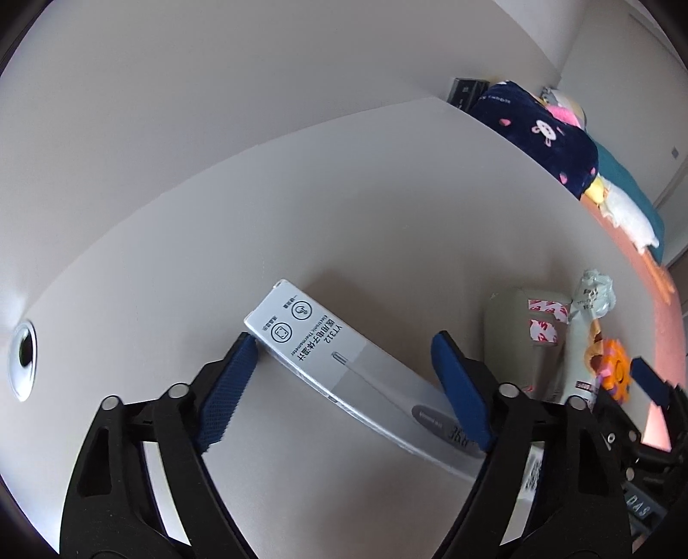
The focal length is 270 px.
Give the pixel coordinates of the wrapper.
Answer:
(591, 318)

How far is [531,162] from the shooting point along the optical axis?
0.912ft

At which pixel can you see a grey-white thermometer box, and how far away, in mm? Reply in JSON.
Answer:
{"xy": [344, 366], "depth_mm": 98}

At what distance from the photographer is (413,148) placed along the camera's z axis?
0.757 ft

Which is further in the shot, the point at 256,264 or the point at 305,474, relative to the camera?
the point at 256,264

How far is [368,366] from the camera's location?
97 mm

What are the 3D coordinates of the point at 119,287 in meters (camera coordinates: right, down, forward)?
(-0.142, 0.009, 0.121)

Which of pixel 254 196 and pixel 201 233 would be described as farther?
pixel 254 196

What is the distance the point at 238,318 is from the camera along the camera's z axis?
127 millimetres

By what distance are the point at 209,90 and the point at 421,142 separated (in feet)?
0.666

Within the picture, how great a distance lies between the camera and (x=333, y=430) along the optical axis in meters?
0.106

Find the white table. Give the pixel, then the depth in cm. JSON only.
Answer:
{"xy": [344, 215], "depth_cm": 17.2}

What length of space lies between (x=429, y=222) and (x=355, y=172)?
0.228ft

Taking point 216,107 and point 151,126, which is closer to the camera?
point 151,126

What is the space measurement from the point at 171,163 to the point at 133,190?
36mm

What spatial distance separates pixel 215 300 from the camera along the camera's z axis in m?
0.130

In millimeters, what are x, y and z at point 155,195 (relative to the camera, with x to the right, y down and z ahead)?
(-145, -60, 158)

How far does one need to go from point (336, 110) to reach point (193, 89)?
153 mm

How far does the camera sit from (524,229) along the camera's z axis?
0.197 meters

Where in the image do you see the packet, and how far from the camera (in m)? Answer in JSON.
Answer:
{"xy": [538, 336], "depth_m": 0.109}

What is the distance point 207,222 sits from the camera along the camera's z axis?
0.154 meters
